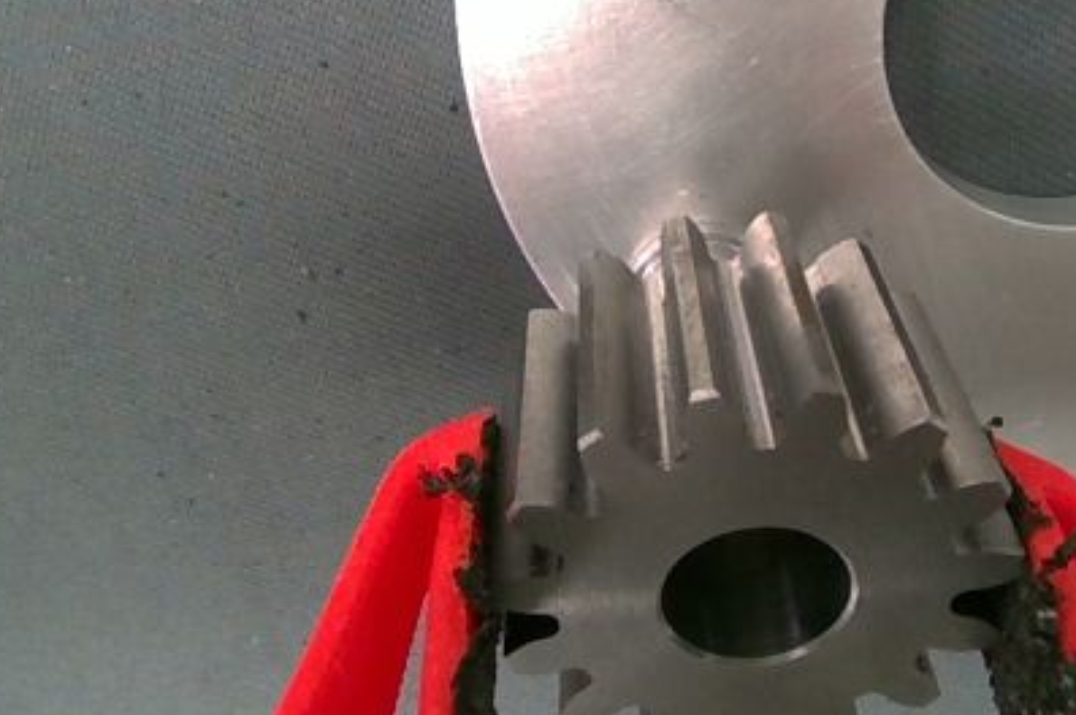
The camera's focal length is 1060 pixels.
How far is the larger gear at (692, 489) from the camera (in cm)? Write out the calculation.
Actual span ≈ 3.7 cm
Edges: (506, 495), (1007, 479)
Apparent span = √((1007 − 506)² + (495 − 479)²) = 501 px
Depth = focal length × actual span ÷ apparent span = 1060 × 3.7 ÷ 501 = 7.8 cm
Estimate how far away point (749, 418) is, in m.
0.077
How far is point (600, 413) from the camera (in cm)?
7.8
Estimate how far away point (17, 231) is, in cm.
12.4
